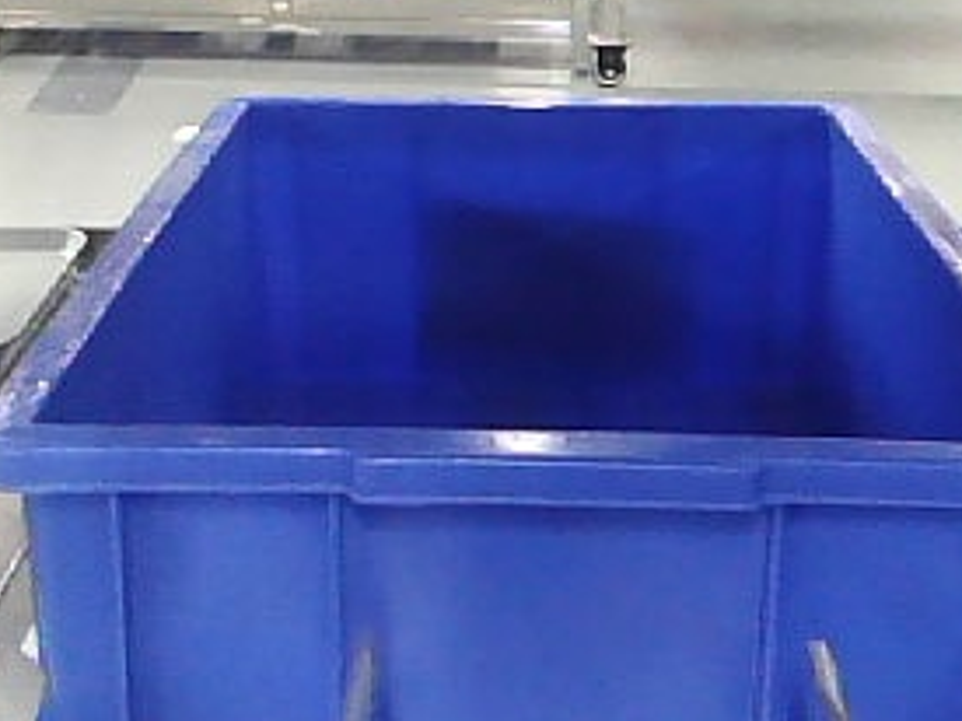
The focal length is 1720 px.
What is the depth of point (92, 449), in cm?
51.3
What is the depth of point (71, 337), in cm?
59.9
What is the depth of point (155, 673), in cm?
55.0
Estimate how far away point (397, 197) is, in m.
0.969
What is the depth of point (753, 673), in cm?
54.8
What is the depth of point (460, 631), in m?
0.548
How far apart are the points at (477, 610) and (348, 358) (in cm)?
45.8
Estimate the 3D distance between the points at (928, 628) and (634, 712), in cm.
9.8
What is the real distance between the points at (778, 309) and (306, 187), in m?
0.276
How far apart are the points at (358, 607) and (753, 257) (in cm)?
47.8
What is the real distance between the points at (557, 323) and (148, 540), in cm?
47.6
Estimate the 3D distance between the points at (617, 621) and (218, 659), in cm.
12.8
